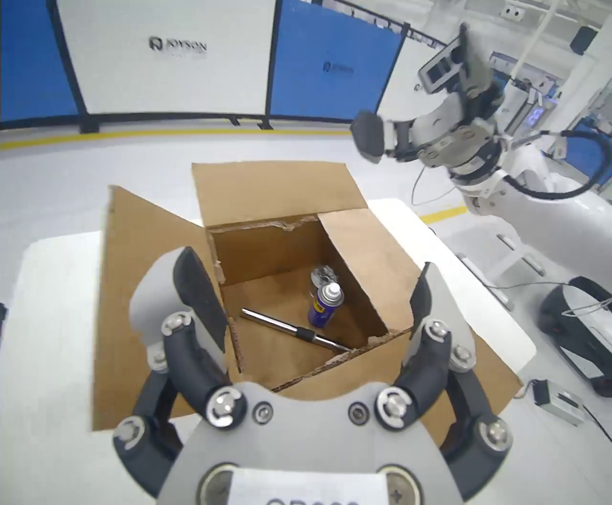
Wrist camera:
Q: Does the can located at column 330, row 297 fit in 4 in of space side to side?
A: Yes
